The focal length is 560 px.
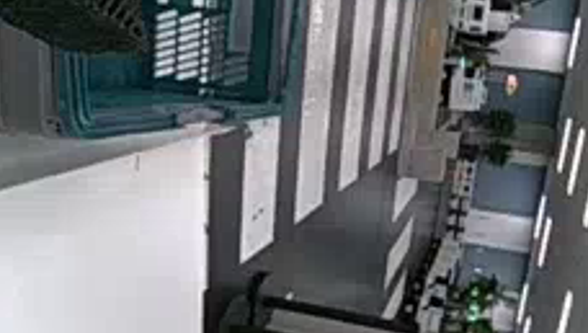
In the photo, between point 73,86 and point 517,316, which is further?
point 517,316

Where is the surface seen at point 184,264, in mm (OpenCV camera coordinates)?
(-138, 127, 727)

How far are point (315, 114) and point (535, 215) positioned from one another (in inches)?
502.04

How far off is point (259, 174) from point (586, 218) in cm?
705.1

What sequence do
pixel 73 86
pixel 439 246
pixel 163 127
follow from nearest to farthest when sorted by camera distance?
pixel 73 86, pixel 163 127, pixel 439 246

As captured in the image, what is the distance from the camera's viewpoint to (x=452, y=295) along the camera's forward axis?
10.75 meters

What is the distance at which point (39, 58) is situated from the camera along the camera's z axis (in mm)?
279

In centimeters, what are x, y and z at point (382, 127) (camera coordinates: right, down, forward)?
(88.6, -37.6, 549.7)

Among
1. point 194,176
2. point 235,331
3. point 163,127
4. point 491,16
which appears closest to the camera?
point 163,127

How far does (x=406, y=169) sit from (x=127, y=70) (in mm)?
6447

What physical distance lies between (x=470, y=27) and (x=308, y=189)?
632.5 centimetres

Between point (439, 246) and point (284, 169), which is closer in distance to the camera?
point (284, 169)

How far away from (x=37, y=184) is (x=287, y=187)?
2763 mm

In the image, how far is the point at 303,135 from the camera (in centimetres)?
337.5

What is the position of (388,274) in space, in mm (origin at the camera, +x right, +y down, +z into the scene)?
(1279, 1466, 7388)

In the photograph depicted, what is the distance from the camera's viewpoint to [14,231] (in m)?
0.48

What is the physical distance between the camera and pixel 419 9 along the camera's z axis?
6429 mm

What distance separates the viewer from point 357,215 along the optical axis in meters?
5.04

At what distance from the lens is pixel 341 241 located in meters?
4.64

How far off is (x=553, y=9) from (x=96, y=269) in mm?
15311

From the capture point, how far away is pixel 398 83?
232.18 inches

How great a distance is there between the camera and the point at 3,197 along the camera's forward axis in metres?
0.46

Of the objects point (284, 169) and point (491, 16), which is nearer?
point (284, 169)
